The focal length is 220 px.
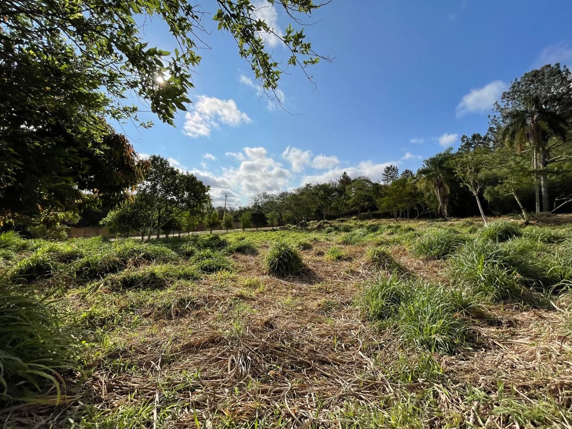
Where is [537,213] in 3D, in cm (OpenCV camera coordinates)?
(1845, -8, 1608)

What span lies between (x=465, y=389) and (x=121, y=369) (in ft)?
7.55

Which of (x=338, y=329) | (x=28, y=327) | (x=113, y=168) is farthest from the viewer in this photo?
(x=113, y=168)

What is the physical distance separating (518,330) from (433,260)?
2749 millimetres

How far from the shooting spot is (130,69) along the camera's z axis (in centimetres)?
183

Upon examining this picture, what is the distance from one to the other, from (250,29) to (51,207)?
10.7 ft

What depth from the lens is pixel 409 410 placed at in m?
1.22

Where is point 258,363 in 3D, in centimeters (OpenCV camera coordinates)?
(-21, 113, 166)

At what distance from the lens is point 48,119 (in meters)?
2.39

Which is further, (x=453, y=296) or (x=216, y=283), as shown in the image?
(x=216, y=283)

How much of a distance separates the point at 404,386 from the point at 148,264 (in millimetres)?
4481

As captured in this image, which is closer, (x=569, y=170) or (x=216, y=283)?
(x=216, y=283)

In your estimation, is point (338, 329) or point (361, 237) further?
point (361, 237)

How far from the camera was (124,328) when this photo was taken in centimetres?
214

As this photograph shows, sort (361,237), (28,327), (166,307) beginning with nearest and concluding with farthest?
1. (28,327)
2. (166,307)
3. (361,237)

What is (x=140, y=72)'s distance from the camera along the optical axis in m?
1.55

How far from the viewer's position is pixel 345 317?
2.48 m

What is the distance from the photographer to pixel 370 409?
4.17ft

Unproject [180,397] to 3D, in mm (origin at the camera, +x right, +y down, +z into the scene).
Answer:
(-645, 1121, 1342)

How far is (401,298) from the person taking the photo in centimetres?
252

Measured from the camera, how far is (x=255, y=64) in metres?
2.06

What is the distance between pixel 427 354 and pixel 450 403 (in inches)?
17.5

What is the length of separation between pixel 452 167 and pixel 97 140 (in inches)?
1088
